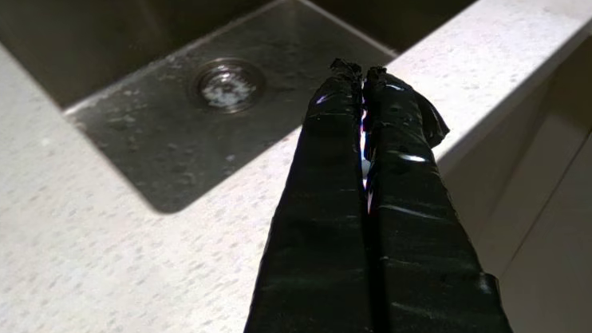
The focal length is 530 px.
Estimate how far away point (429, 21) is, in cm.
74.5
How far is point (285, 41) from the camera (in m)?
0.830
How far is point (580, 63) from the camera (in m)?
0.615
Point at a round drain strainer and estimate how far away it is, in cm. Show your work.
Location: (227, 80)
Endpoints: (192, 85), (264, 85)
Size in pixels = 264 - 192 = 72 px
Physical size ≈ 10.4 cm
Distance = focal length · physical size / size in pixels = 530 · 10.4 / 72 = 76.6 cm
